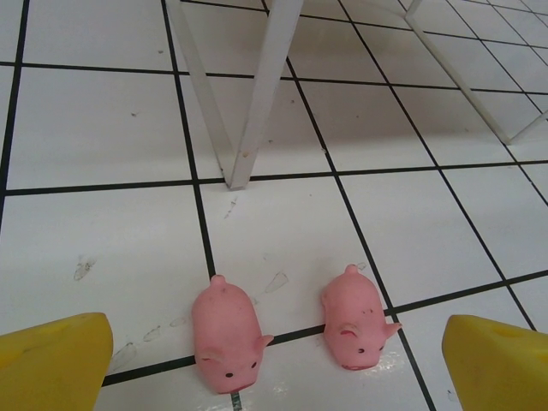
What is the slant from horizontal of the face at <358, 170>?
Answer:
~0°
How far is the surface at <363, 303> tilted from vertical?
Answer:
~88°
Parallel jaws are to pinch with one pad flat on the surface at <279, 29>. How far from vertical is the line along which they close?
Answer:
~88°
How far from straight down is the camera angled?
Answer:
~36°
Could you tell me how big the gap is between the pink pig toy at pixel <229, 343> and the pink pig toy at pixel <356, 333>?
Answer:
~3 cm
